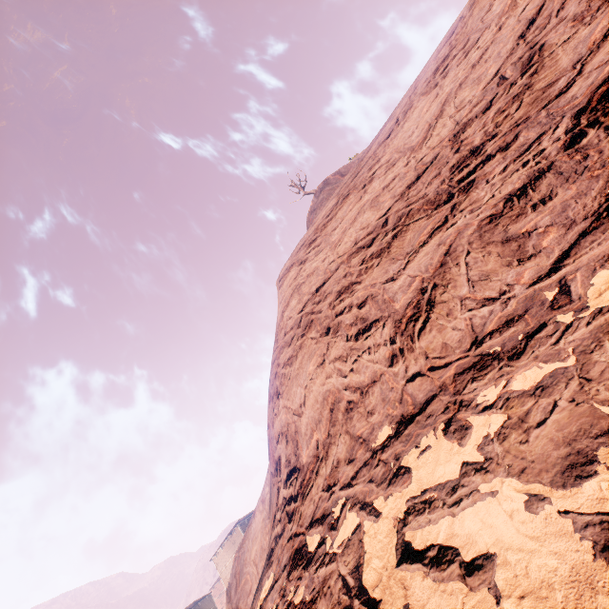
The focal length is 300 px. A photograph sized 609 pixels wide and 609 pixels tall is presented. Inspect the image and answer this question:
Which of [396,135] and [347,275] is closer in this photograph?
[347,275]

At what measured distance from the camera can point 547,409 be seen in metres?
1.77

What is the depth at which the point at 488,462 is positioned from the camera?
189cm

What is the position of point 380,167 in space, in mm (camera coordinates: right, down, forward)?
(2170, -3917, 8734)

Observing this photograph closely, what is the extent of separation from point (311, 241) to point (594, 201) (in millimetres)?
8504

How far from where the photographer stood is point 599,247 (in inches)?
90.3

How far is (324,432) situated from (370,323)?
1909mm

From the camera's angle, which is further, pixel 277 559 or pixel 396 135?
pixel 396 135

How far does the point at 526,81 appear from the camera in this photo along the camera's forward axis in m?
4.68

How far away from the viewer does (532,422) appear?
1811 millimetres

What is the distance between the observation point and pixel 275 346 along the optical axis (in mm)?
8734

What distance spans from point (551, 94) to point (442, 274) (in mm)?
2766

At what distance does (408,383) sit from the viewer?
354cm

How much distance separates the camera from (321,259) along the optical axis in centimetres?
865

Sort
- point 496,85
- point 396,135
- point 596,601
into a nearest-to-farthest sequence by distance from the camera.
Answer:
point 596,601 → point 496,85 → point 396,135

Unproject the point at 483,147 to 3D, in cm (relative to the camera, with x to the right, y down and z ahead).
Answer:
(281, -247, 478)

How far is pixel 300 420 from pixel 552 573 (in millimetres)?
4658

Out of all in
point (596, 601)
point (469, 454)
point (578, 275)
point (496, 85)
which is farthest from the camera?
point (496, 85)

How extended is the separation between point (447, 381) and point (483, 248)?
1.60 meters

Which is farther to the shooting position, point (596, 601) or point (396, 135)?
point (396, 135)

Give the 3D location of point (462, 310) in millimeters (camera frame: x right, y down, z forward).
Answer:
(1734, 68, 3332)

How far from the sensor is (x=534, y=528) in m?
1.39

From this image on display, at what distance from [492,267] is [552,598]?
2790 millimetres
